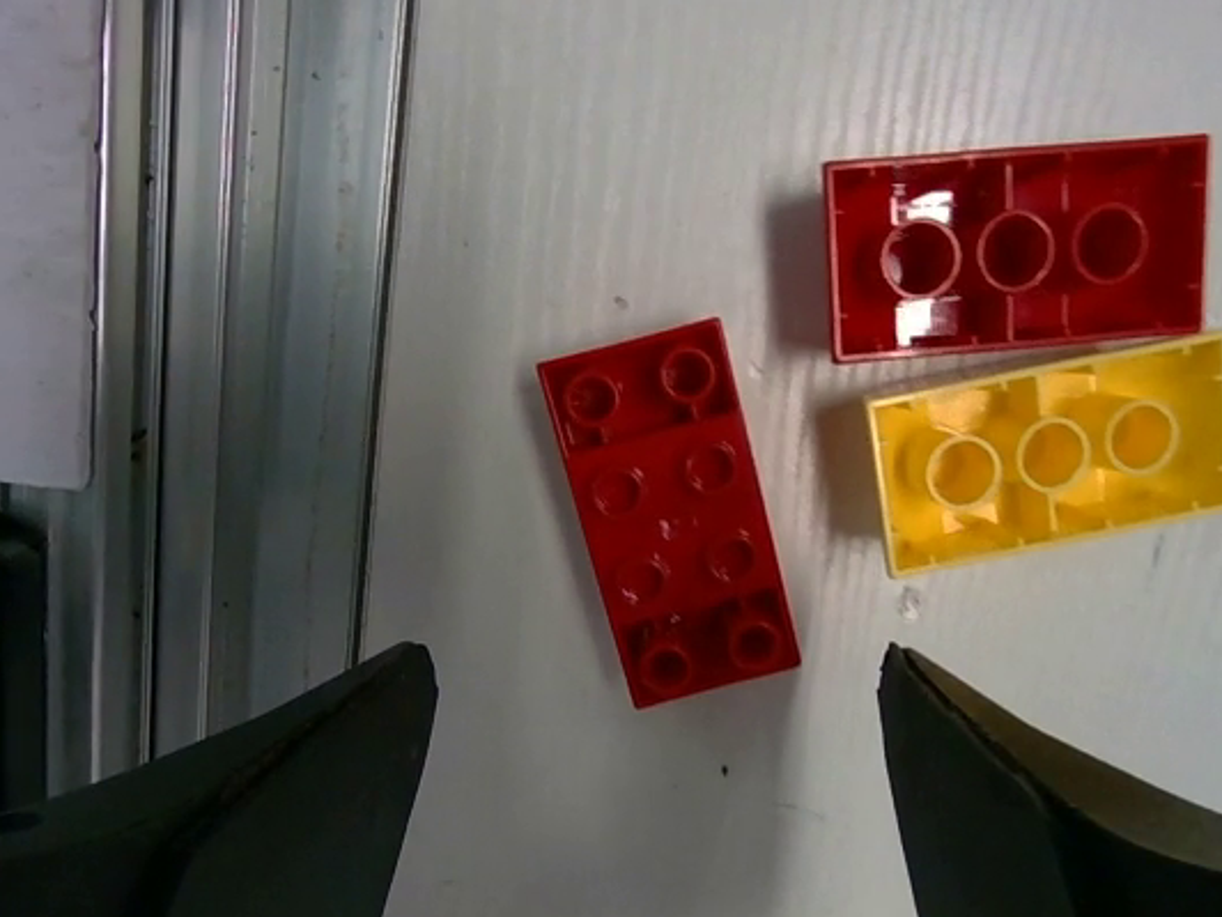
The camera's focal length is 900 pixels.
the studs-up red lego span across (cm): 3.2
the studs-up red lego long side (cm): 6.3
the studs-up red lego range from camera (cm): 15.6
